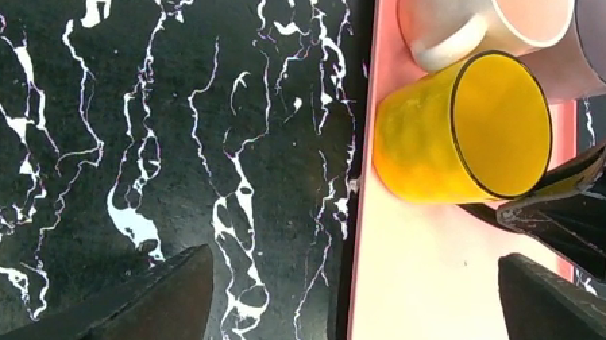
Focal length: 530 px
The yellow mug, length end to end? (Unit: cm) 11.0
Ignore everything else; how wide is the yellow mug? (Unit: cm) 7.8
